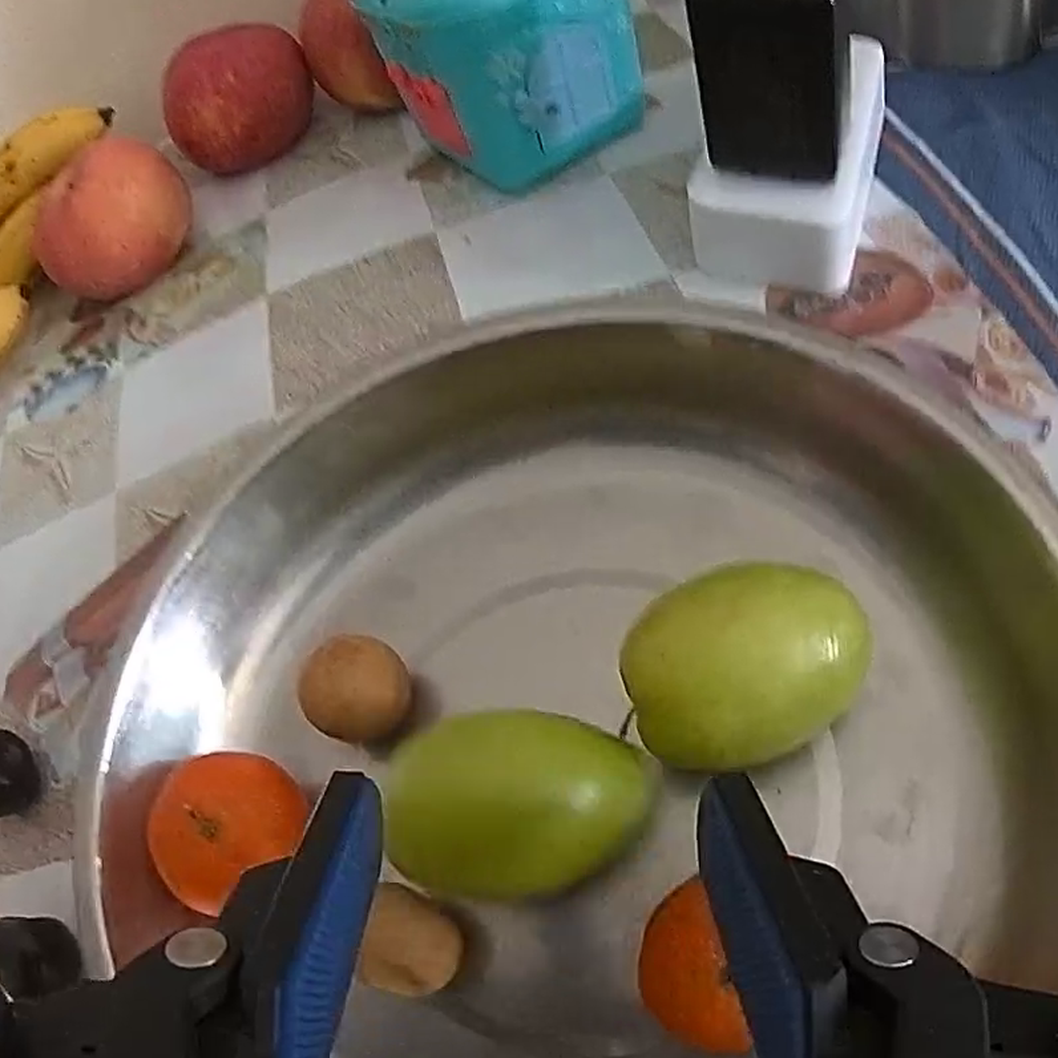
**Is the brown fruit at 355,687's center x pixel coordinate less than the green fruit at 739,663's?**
Yes.

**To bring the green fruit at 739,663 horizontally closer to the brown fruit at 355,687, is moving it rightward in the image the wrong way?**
Yes.

